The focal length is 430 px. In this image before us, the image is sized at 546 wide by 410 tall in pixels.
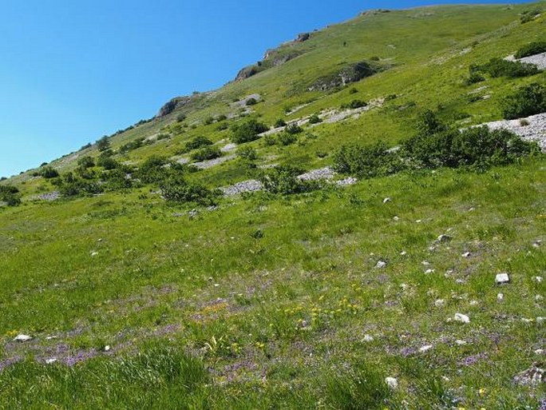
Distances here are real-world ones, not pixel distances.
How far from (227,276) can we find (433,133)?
25.6 meters

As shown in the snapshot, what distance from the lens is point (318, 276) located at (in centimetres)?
1546

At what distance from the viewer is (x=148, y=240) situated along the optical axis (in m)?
28.7

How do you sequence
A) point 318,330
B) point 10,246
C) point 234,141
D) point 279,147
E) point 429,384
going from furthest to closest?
1. point 234,141
2. point 279,147
3. point 10,246
4. point 318,330
5. point 429,384

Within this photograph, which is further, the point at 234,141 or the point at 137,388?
the point at 234,141

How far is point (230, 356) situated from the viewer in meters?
9.79

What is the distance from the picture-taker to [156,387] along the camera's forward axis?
8.05 m

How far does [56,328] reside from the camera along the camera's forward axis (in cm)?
1477

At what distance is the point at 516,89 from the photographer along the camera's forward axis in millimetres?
42115

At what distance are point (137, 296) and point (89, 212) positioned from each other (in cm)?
3086

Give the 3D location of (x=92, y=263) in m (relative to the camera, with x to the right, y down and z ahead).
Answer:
(-10.43, 3.37, 25.18)

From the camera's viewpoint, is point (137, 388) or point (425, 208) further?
point (425, 208)

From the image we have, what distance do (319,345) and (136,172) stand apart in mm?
62675

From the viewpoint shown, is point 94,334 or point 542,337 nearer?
point 542,337

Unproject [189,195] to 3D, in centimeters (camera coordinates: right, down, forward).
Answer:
(-807, -93, 4209)

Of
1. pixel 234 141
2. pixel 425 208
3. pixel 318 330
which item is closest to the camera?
pixel 318 330

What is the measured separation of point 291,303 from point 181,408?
6.09m

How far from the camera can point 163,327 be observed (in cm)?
1306

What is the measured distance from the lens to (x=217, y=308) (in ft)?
45.2

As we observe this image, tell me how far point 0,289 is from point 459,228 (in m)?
21.5

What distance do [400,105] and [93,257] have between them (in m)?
42.0

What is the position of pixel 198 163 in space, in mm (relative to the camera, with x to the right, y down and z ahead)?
(-10964, -6103, 63864)

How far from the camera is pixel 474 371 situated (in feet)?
23.3
